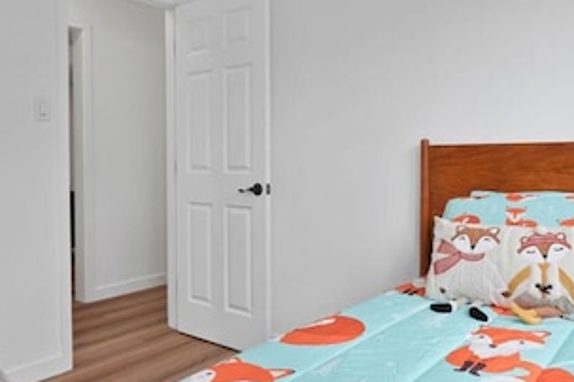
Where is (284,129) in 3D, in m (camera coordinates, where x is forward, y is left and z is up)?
(3.30, 0.02, 0.36)

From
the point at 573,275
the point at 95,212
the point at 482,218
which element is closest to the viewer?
the point at 573,275

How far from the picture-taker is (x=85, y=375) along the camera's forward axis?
3.06 meters

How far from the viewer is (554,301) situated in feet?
6.07

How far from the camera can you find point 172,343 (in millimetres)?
3555

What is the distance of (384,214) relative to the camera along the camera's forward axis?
2.92 metres

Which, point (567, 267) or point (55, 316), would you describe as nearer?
point (567, 267)

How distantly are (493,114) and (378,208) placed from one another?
0.74 m

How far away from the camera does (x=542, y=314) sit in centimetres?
184

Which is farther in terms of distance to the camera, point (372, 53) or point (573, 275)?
point (372, 53)

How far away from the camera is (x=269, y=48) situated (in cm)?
321

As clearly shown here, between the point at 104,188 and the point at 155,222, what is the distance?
24.9 inches

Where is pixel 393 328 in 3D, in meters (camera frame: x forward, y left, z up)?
(1.77, -0.33, -0.42)

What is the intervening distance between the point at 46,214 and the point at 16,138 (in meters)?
0.43

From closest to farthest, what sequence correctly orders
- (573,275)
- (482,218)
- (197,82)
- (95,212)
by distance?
(573,275) → (482,218) → (197,82) → (95,212)

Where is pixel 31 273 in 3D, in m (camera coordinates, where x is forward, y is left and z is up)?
(2.97, 1.32, -0.42)

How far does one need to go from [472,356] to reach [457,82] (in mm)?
1505

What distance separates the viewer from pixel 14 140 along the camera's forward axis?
9.39 feet

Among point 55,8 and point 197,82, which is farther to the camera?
point 197,82

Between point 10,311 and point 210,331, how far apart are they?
1.17 m

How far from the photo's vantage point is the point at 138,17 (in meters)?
4.92

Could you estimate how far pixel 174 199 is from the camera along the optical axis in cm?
375

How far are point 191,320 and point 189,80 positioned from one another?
153 cm
